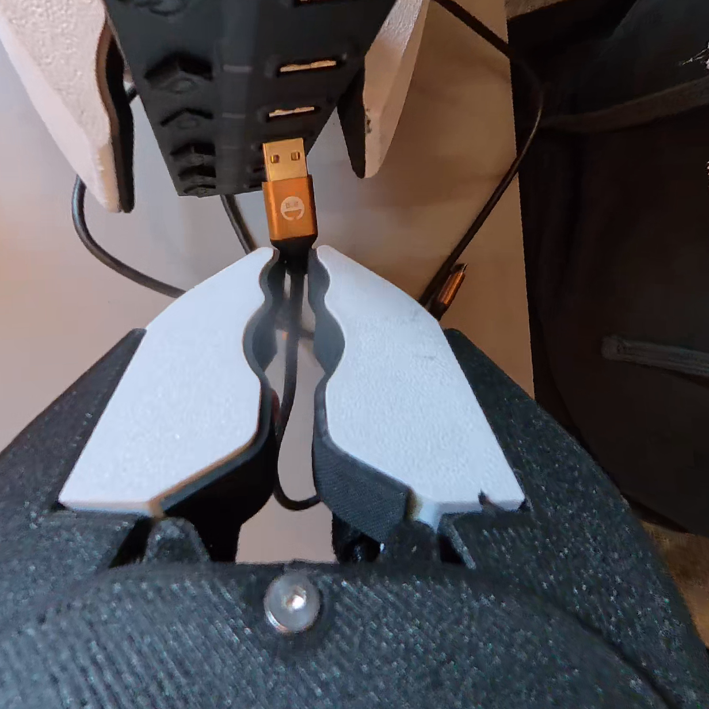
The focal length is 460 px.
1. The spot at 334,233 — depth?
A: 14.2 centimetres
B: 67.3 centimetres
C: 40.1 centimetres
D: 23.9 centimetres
D
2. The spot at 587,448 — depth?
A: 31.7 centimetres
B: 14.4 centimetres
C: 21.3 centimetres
A
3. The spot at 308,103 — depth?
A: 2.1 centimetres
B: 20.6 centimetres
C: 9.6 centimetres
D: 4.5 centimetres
C
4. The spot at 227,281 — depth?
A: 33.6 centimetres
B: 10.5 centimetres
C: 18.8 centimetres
B
